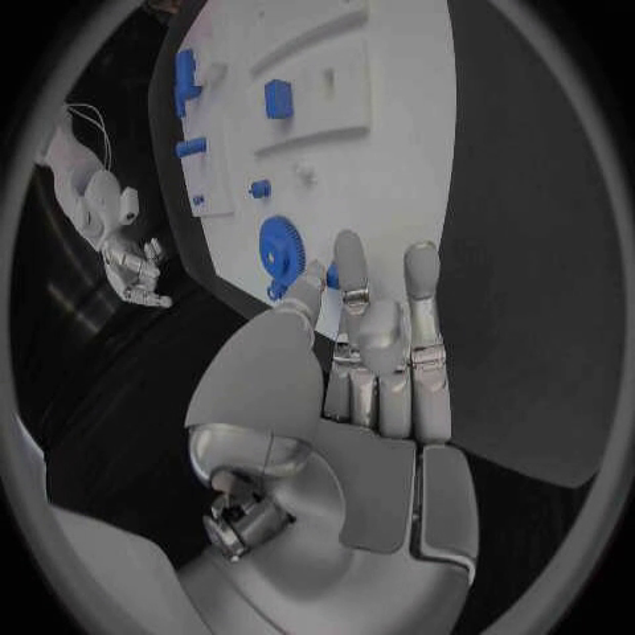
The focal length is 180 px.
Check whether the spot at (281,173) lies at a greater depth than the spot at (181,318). No
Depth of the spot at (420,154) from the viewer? About 8 cm
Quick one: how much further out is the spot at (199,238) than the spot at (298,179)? About 20 cm
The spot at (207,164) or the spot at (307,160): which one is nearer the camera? The spot at (307,160)
